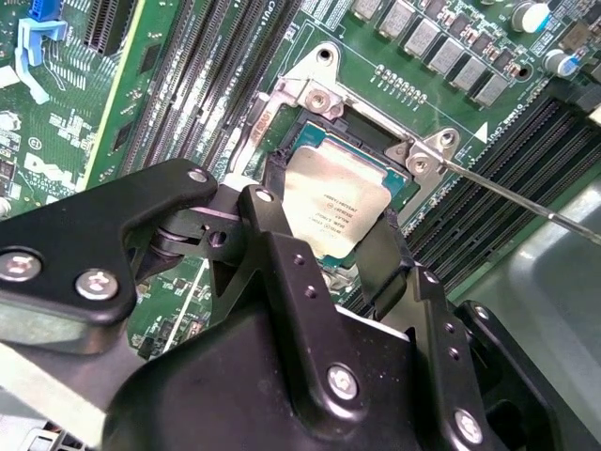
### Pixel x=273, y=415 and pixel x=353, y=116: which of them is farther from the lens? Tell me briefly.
Pixel x=353, y=116, by depth.

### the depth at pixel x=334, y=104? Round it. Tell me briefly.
Approximately 13 cm.

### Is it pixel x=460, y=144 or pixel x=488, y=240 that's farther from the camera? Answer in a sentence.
Pixel x=488, y=240 is further.

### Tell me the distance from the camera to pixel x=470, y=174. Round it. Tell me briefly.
Estimated at 13 cm.

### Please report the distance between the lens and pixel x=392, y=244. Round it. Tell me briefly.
Depth: 13 cm.

